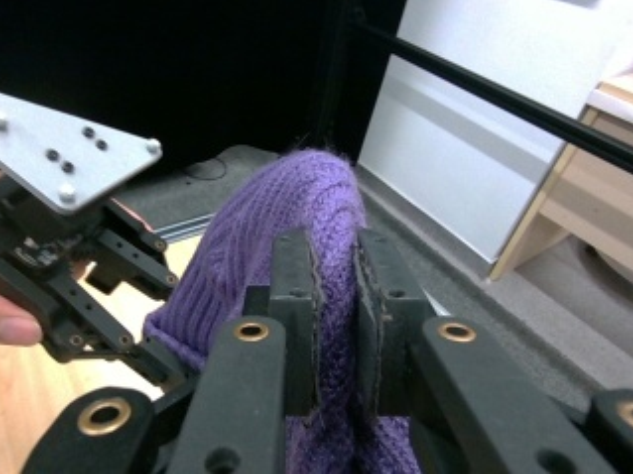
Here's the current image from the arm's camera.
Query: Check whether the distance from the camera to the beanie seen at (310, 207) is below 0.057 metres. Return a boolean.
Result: False
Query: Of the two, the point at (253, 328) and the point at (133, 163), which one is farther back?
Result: From the camera's viewpoint, the farther of the point at (253, 328) and the point at (133, 163) is the point at (133, 163).
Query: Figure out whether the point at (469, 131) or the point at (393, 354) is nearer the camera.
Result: Comparing how far the point at (393, 354) and the point at (469, 131) are from the camera, the nearer is the point at (393, 354).
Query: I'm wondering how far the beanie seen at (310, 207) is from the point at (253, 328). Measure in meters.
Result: Going straight from the point at (253, 328) to the beanie seen at (310, 207) covers 0.049 metres.
